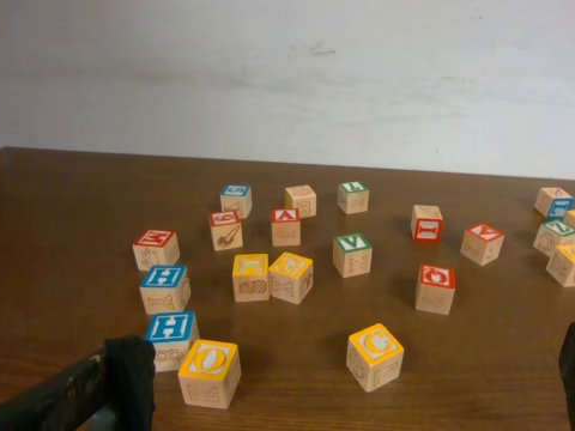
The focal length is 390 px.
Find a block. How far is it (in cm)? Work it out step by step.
Location: (375, 348)
Edges: (362, 331), (387, 381)
Apparent size = √((387 - 362)² + (381 - 331)²) = 56 px
Real size ≈ 4.0 cm
Distance from the camera = focal length · real size / apparent size = 390 · 4.0 / 56 = 27.9 cm
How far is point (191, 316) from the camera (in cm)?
28.9
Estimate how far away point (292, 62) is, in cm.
55.4
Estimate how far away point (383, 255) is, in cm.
42.8
